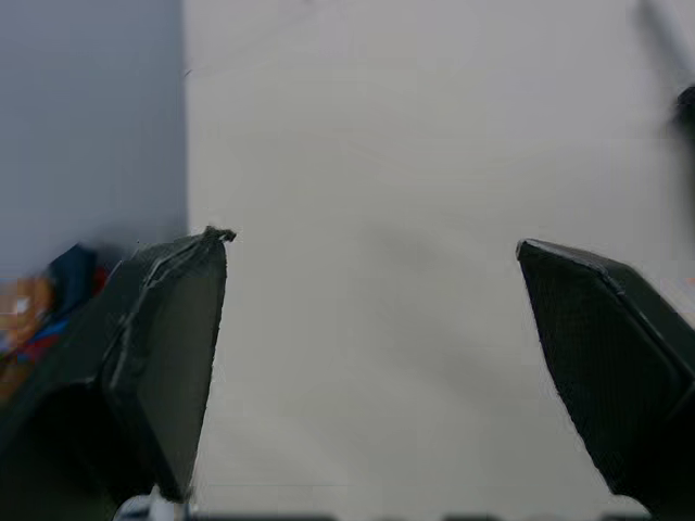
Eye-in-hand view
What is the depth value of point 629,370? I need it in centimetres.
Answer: ~6.4 centimetres.
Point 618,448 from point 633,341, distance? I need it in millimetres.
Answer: ~19 millimetres.
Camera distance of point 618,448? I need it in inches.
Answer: ~2.6 inches.
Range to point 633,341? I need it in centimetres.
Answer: ~6.2 centimetres.
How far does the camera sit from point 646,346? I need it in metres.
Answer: ~0.060 metres.
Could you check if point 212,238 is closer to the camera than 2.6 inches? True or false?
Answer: False.
